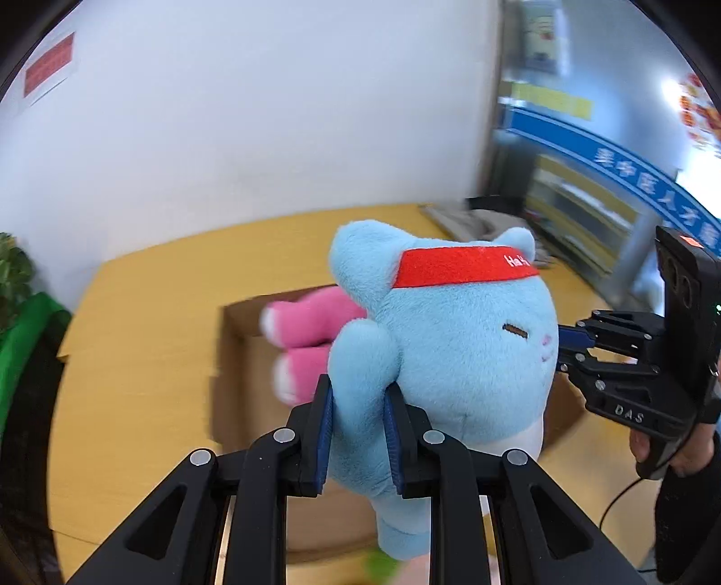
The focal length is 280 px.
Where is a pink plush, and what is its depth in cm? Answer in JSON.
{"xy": [304, 327], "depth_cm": 36.8}
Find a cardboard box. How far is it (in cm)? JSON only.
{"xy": [336, 523], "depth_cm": 24.9}
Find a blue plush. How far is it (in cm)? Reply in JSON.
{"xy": [481, 380], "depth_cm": 9.5}
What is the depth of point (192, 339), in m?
0.434
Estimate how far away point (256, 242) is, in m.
0.673
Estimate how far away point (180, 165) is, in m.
0.561
